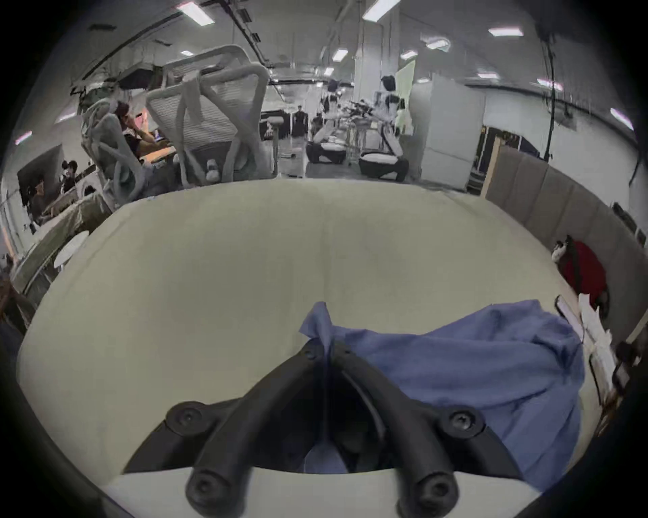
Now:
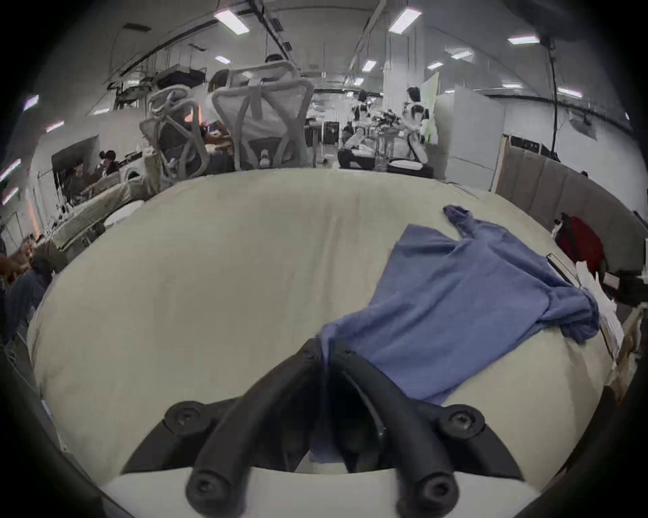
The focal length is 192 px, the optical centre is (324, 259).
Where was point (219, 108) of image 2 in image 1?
[154, 114]
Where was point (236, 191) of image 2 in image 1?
[166, 233]
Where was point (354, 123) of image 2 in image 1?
[324, 115]
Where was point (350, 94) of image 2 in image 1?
[320, 84]
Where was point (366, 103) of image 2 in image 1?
[336, 93]
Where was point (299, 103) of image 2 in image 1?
[250, 97]
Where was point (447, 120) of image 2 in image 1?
[422, 111]
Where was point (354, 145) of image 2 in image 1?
[323, 137]
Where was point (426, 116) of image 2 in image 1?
[402, 107]
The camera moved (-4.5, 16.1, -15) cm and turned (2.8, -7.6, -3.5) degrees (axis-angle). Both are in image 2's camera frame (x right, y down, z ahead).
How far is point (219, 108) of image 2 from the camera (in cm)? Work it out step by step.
Match in image 1: (154, 114)
Lens distortion: too large to triangulate
Estimated depth ≈ 65.1 cm
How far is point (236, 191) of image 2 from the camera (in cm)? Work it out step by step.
Match in image 1: (166, 233)
Lens distortion: too large to triangulate
Estimated depth ≈ 58.1 cm
